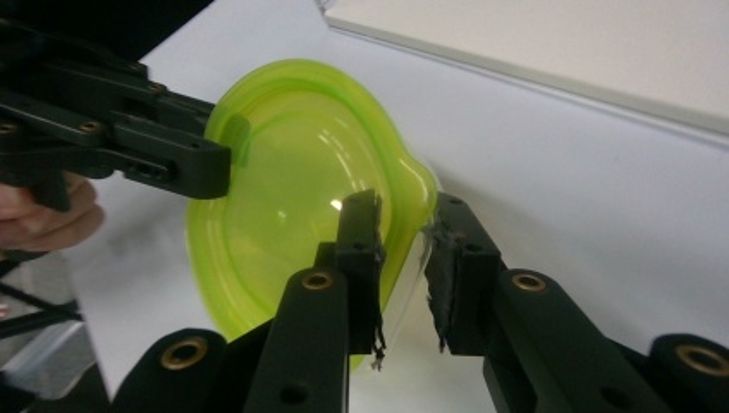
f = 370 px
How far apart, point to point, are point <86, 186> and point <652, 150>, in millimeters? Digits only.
269
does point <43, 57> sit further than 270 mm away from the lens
No
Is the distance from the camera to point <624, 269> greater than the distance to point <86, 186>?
No
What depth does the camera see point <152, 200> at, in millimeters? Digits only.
276
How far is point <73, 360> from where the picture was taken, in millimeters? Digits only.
897
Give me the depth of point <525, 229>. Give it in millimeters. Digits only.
165
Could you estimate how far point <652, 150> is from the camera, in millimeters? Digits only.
162
